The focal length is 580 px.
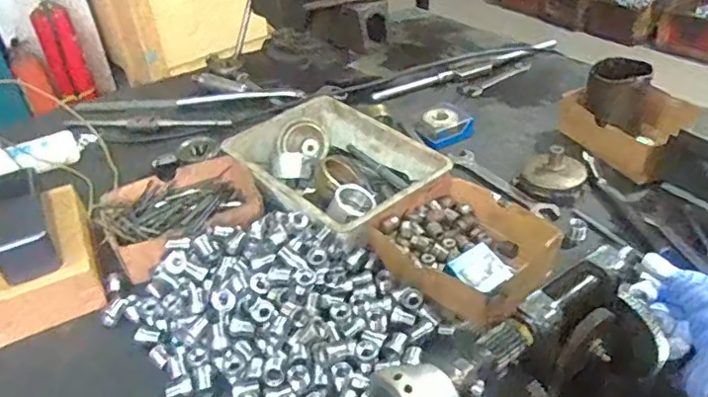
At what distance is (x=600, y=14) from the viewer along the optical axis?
2602 mm

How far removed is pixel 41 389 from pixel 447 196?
0.458m

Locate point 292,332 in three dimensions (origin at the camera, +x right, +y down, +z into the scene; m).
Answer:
(-0.058, 0.125, 0.539)

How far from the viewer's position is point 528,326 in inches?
13.34

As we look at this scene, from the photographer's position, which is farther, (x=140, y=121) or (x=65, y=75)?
(x=65, y=75)

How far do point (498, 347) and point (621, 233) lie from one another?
391mm

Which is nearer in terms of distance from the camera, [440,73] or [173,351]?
[173,351]

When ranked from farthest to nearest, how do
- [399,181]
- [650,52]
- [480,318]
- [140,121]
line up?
[650,52]
[140,121]
[399,181]
[480,318]

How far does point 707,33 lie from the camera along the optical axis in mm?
2355

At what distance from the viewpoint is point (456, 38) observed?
1.162 metres

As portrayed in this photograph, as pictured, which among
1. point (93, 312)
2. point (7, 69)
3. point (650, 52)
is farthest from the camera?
point (650, 52)

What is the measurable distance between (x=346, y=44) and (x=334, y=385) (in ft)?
2.347

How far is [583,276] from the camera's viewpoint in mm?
376

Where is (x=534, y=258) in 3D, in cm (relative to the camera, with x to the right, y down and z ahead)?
(18.8, 6.2, 60.0)

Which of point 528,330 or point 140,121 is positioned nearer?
point 528,330

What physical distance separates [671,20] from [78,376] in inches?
104.05

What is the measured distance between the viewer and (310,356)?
51.9 centimetres

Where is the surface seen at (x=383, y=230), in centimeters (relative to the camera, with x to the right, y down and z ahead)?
(3.1, 3.5, 62.0)

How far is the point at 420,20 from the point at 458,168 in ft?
1.825

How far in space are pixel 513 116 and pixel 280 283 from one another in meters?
0.494

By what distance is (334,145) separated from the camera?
2.636 ft

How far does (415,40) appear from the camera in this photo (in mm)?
1168

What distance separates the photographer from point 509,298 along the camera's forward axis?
0.524 metres
